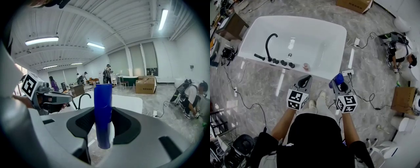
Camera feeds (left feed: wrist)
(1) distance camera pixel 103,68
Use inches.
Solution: I'd say 181.3 in.
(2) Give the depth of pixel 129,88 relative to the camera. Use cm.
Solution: The depth is 259.2 cm.
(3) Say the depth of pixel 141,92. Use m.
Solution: 1.800 m or so.
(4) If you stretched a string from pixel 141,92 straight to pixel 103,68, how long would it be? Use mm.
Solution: 3760 mm
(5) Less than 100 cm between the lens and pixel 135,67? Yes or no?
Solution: no
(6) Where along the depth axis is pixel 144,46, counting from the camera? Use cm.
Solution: About 216.7 cm.
